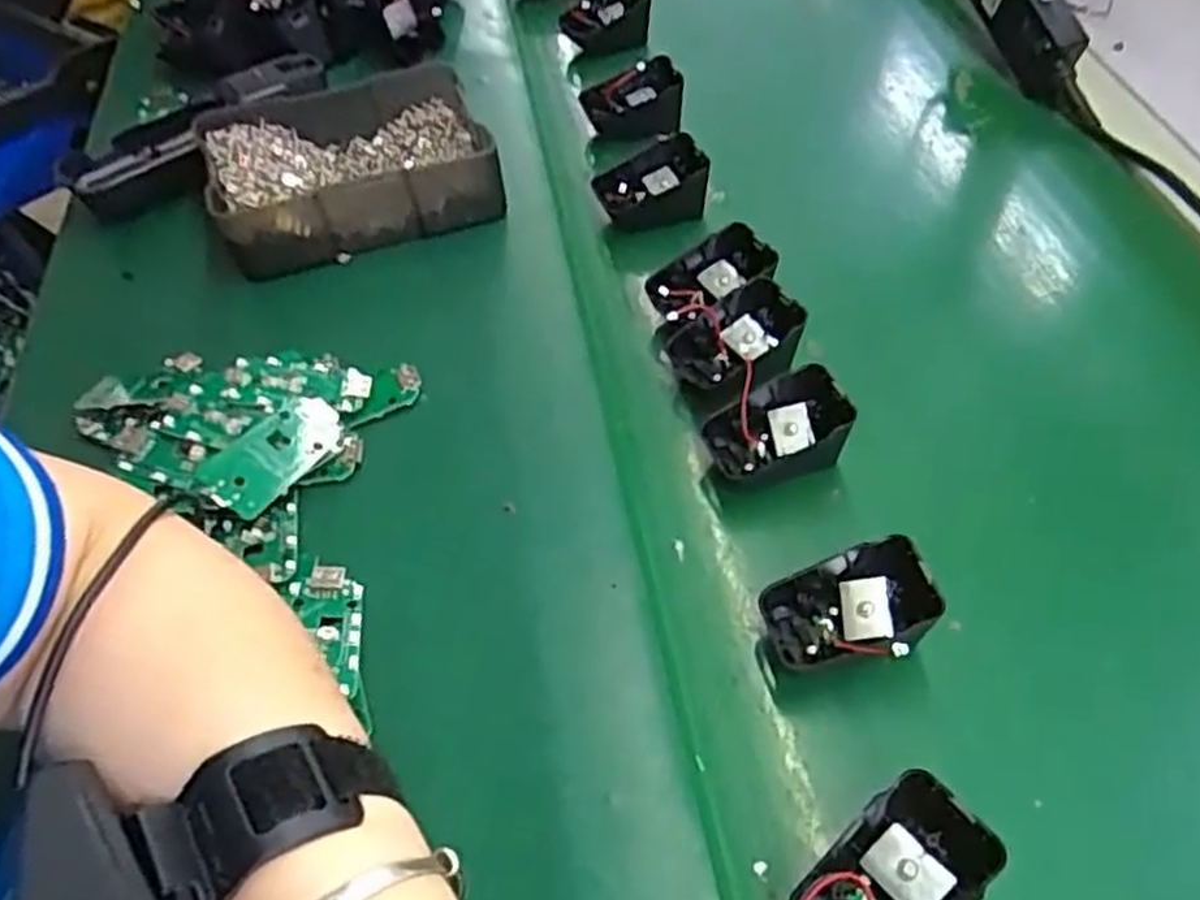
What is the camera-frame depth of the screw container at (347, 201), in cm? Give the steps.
Edge pixels: (203, 203), (490, 135)
Actual size across the line of sight ≈ 18.2 cm
Size in pixels = sqrt((490 - 203)^2 + (203 - 135)^2) = 295 px
Focal length ≈ 900 px
Depth = focal length * actual size / size in pixels = 900 * 18.2 / 295 = 55.5 cm
